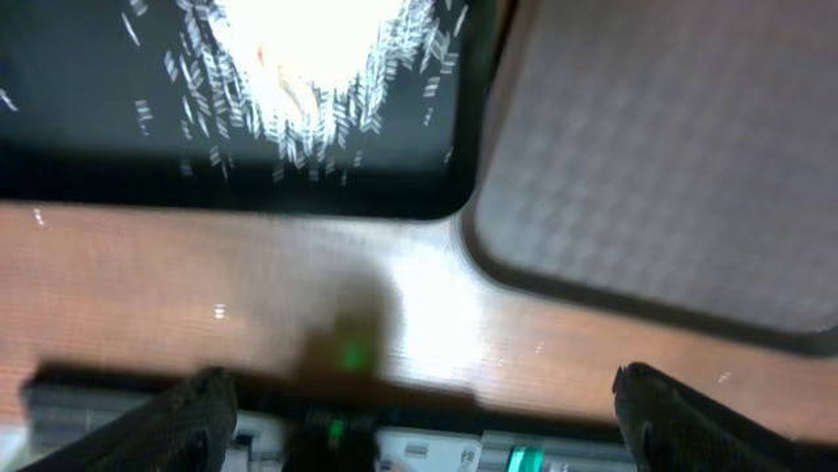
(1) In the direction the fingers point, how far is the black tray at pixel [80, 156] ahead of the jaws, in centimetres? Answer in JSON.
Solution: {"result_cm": 15.5}
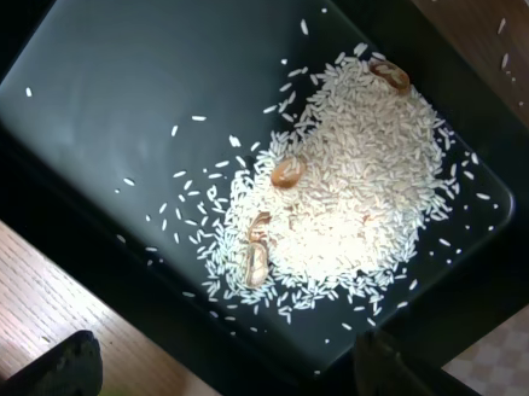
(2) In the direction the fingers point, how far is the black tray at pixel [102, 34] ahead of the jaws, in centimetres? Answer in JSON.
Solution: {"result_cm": 14.1}
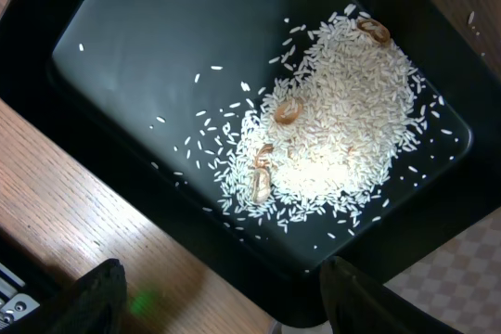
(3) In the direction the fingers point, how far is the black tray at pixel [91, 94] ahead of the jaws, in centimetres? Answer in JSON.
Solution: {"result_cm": 13.7}
